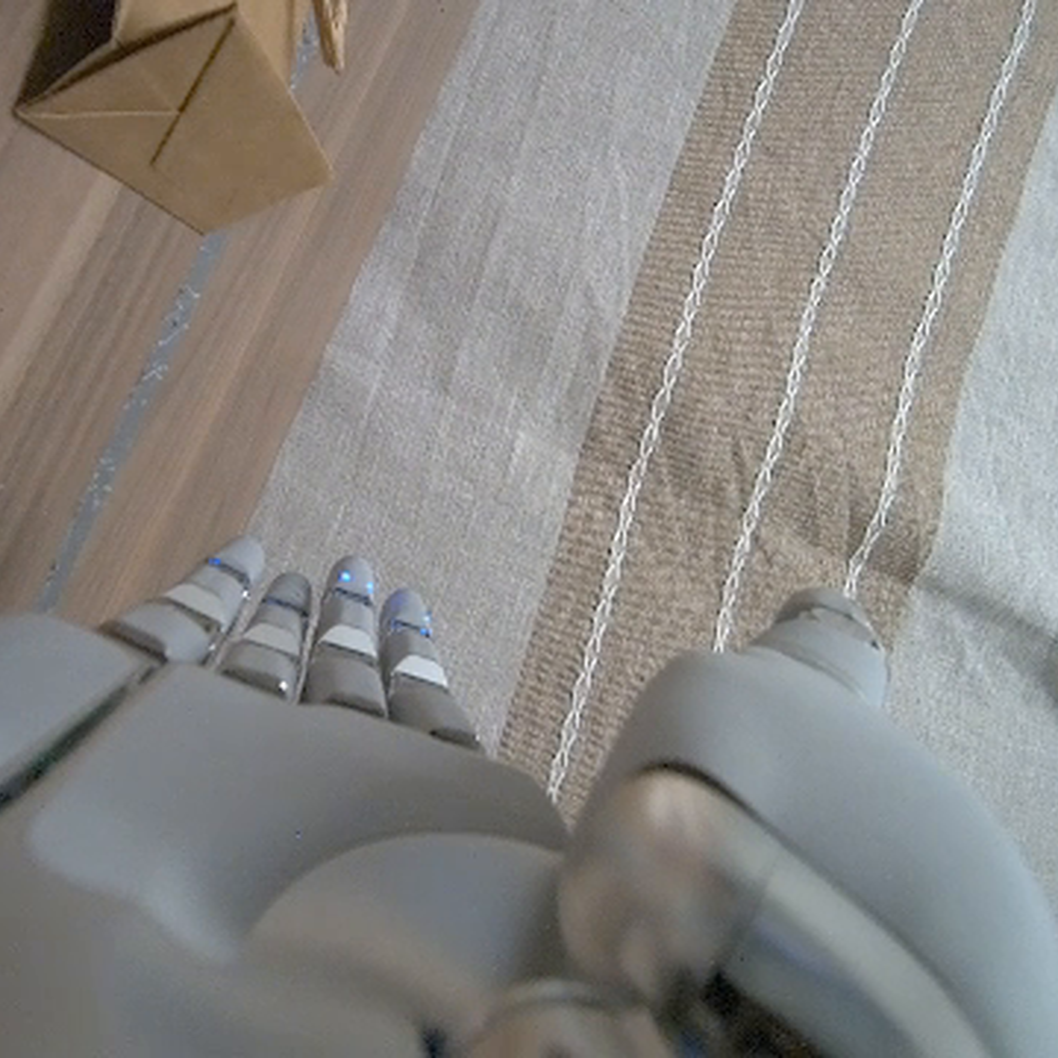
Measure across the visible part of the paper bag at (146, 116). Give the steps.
Actual span: about 8.4 cm
Edge pixels: (19, 116), (301, 116)
Apparent span = 301 - 19 = 282 px
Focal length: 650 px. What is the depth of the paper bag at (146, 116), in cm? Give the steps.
Distance from the camera = focal length * actual span / apparent span = 650 * 8.4 / 282 = 19.4 cm
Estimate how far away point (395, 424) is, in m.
0.556
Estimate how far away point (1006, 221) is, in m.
0.627
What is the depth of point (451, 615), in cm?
54.7
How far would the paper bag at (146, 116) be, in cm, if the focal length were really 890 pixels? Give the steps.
Distance from the camera = focal length * actual span / apparent span = 890 * 8.4 / 282 = 26.5 cm
